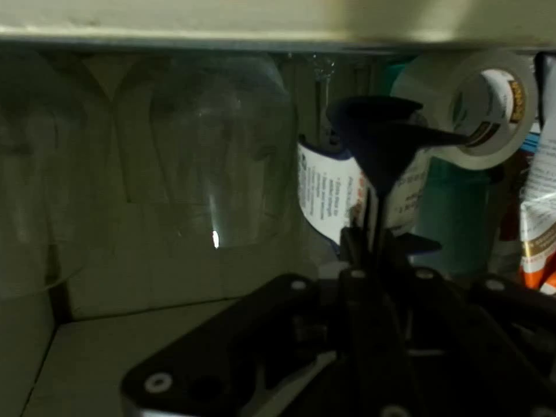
Question: From the camera, how far is the shelf located at (145, 22)? Use a full sentence.
Answer: Judging by eye, the shelf located at (145, 22) is 11.2 centimetres from the camera.

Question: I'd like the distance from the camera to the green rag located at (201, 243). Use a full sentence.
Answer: I can't tell, because I don't see any green rag.

